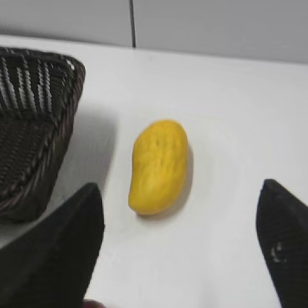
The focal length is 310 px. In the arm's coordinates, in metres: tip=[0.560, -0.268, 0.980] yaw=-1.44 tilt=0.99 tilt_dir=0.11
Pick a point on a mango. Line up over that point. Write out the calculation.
Mango: at (159, 166)
Where the gripper would land: (170, 287)
Offset right in the image ≈ -0.012 m
Offset up in the image ≈ 0.106 m
Image right, in the arm's axes = (cos(yaw), sin(yaw)) = (cos(-1.44), sin(-1.44)) = (0.130, -0.991)
Image up, in the arm's axes = (-sin(yaw), cos(yaw)) = (0.991, 0.130)
Move = offset right × image right + offset up × image up = -0.012 × (0.130, -0.991) + 0.106 × (0.991, 0.130) = (0.103, 0.026) m
Target = tip + move = (0.560, -0.268) + (0.103, 0.026) = (0.663, -0.242) m
Length of the move = √(0.103² + 0.026²) = 0.106 m
Lined up to begin with (within 0.02 m)? 0.106 ≥ 0.02, so no
